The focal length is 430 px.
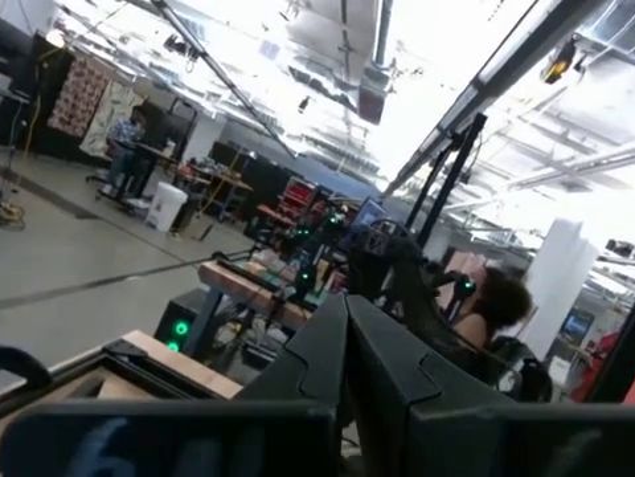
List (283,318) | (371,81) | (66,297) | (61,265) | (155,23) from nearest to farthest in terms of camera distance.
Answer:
1. (283,318)
2. (66,297)
3. (61,265)
4. (371,81)
5. (155,23)

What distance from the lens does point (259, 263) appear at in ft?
7.23

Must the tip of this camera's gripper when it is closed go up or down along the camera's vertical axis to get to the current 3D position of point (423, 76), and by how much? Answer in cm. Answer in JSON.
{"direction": "up", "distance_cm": 172.4}

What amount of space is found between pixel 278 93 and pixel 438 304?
5.55 meters

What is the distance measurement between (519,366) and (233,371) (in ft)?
5.47

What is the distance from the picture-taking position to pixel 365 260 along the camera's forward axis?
71.8 centimetres

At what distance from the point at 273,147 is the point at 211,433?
6.00m

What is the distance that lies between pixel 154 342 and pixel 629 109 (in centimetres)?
401.7

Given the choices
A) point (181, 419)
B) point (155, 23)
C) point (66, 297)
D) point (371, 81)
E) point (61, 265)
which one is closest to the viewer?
point (181, 419)

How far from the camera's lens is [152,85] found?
19.083 feet

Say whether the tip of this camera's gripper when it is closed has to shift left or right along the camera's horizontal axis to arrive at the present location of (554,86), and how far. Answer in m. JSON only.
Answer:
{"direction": "right", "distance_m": 1.872}

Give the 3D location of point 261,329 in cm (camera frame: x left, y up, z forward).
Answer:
(42.1, -67.6, 318.3)

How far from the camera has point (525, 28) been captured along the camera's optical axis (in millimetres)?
2023

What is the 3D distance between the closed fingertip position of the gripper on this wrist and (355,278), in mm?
630

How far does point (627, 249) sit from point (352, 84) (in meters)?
3.75

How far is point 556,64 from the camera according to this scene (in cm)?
309.2

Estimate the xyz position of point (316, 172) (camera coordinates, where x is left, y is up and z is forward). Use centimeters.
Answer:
(1.3, 88.4, 581.4)

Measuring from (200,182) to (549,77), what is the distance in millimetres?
4419

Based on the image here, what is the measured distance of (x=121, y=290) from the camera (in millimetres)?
3476

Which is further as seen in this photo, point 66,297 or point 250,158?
point 250,158

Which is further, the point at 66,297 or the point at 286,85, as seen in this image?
the point at 286,85

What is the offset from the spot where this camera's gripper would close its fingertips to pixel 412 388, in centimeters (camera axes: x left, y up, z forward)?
(-0.6, -0.2, -4.7)

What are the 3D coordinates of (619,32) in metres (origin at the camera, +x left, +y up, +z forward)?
(-1.496, 1.019, 2.136)

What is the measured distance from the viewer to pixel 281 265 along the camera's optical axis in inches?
92.01

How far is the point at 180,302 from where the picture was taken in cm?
229.1

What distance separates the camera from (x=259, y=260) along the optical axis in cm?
226.6

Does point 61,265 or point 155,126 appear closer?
point 61,265
